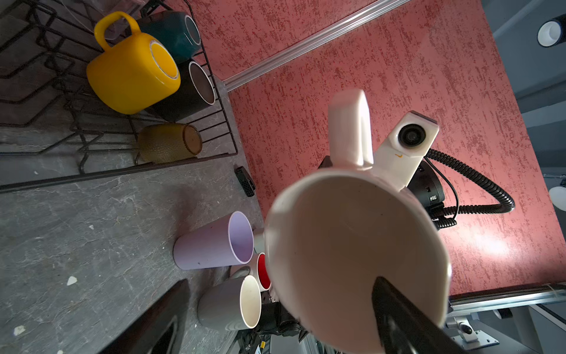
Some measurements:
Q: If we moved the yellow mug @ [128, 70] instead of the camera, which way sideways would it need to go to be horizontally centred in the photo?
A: Right
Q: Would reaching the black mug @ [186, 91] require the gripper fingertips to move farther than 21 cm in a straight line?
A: Yes
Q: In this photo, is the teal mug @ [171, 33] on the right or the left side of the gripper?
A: Left
